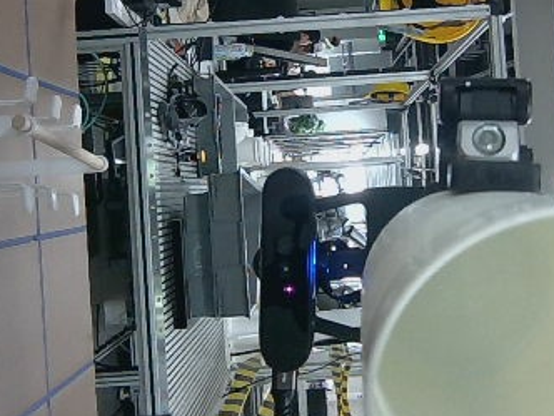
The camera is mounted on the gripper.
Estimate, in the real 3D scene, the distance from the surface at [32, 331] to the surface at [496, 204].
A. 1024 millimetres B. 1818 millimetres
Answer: A
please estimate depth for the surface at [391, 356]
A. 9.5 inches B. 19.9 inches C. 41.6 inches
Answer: A
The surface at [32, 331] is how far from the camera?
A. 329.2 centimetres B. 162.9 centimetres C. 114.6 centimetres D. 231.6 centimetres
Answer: C
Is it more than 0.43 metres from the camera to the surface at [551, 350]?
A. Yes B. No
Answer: B
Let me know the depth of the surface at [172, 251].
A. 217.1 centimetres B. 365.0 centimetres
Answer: A
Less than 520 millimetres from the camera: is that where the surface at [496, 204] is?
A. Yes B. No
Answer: A
